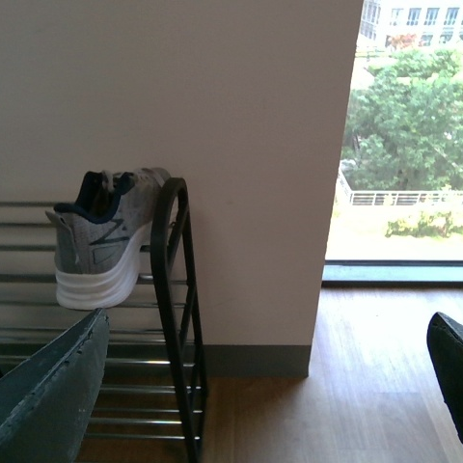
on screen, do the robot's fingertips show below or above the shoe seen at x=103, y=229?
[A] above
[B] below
[B]

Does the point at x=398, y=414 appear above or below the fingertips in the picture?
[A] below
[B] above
[A]

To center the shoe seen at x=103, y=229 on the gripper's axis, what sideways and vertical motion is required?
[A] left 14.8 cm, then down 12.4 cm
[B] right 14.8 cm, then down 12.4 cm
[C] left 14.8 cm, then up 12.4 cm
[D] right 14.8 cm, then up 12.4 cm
[A]

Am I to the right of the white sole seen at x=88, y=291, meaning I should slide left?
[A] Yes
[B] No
[A]

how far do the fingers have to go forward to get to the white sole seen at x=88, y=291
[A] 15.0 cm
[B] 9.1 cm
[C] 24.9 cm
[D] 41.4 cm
[C]

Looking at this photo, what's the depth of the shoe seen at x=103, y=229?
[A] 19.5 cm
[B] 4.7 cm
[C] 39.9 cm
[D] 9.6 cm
[C]

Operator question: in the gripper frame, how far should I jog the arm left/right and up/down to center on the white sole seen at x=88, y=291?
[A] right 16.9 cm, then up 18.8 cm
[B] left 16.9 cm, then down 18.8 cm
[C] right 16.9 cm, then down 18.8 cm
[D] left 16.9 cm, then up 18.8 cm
[B]

